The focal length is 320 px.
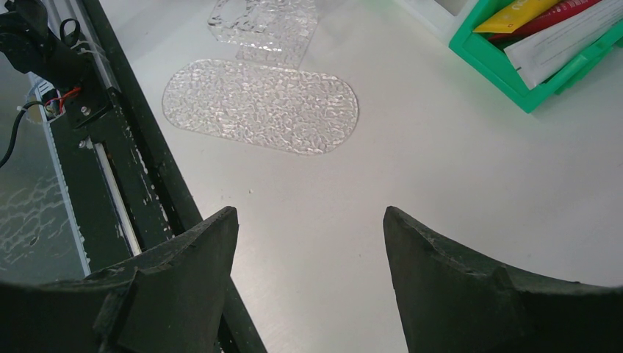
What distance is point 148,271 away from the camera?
2.91 inches

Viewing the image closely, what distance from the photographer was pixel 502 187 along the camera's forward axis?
0.34 meters

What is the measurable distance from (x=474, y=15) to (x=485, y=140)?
0.14 meters

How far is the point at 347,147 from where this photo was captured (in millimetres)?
386

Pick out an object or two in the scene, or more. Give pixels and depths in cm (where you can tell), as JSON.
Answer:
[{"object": "worktop", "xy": [441, 162], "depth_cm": 35.7}, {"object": "clear oval tray", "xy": [261, 106]}]

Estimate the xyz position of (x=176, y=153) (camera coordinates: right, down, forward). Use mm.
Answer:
(-190, -32, 438)

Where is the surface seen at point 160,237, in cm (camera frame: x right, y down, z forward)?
(-19.4, 7.7, 39.9)

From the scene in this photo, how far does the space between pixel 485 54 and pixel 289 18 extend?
0.915ft

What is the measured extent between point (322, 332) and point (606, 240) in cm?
29.0

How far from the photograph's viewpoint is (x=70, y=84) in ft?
1.61

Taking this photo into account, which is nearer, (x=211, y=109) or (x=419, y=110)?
(x=419, y=110)

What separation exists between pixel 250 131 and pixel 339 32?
0.616ft

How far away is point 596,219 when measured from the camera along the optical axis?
307mm

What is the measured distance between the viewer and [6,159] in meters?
0.49

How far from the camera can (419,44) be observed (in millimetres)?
411

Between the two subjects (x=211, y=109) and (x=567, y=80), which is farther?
(x=211, y=109)

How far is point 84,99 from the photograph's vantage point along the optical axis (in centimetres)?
49.2
